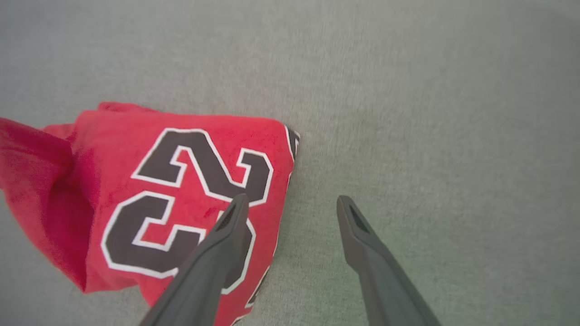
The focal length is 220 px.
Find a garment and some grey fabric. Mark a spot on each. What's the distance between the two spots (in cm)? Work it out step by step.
Garment: pixel (121, 180), depth ≈ 12.8 cm
Grey fabric: pixel (423, 87), depth ≈ 20.3 cm
Gap in the image plane ≈ 23.5 cm
Depth gap = 20.3 - 12.8 = 7.5 cm
Total distance = √(gap in the image plane² + depth gap²) = √(23.5² + 7.5²) = 24.7 cm
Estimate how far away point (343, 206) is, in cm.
10.2
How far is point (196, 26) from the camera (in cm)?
24.5
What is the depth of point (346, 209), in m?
0.10
